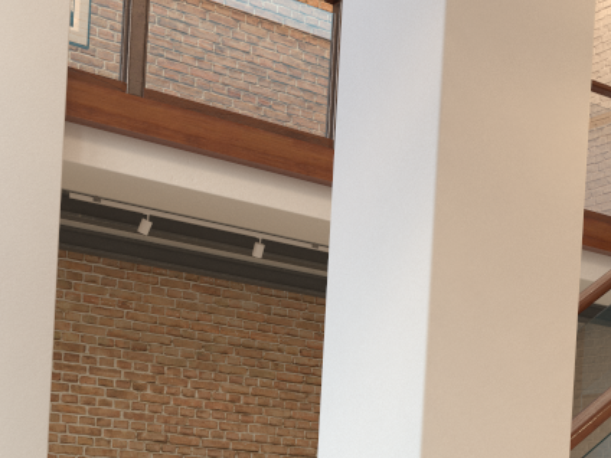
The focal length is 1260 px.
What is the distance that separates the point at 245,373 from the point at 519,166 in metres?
7.33

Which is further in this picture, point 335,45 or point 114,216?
point 114,216

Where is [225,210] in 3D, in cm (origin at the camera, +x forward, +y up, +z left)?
(735, 8, 44)

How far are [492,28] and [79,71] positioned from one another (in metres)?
3.96

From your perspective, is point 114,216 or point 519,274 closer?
point 519,274

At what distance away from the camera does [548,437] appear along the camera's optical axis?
2.95 m

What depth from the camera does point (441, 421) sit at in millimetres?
2796

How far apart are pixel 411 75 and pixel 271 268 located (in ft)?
21.7

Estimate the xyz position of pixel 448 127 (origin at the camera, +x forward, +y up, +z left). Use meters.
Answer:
(2.93, 0.22, -0.32)

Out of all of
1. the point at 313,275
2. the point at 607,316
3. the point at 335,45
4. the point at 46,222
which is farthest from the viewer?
the point at 313,275

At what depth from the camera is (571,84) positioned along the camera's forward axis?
10.3ft

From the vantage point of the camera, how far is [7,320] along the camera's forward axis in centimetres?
619

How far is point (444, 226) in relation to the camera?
2881 mm

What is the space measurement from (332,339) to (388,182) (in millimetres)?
409

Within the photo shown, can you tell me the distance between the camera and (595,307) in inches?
395

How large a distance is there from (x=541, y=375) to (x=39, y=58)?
4.12 m

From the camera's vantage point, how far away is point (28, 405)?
615 centimetres

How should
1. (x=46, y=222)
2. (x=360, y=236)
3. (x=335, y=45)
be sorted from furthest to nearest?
1. (x=335, y=45)
2. (x=46, y=222)
3. (x=360, y=236)

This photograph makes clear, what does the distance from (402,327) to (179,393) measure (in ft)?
23.4

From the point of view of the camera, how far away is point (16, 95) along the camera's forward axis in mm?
6418

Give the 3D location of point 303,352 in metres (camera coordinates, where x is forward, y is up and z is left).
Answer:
(10.47, -0.99, 0.03)

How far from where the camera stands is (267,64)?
287 inches

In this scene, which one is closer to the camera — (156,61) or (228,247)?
(156,61)
